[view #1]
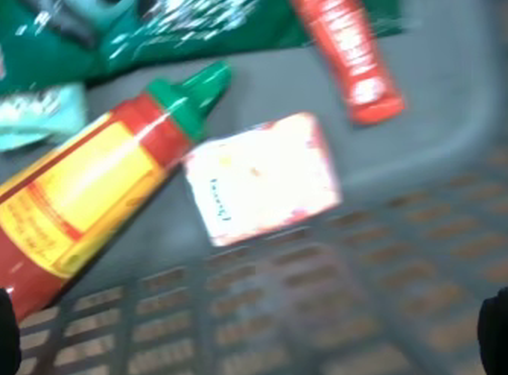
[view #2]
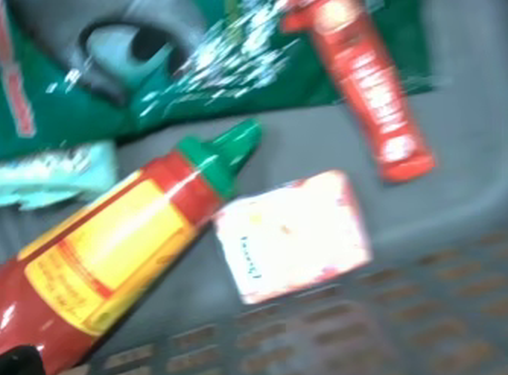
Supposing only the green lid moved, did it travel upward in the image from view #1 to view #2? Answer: no
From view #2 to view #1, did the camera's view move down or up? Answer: down
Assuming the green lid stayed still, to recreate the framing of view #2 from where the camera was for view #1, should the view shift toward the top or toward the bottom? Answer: toward the top
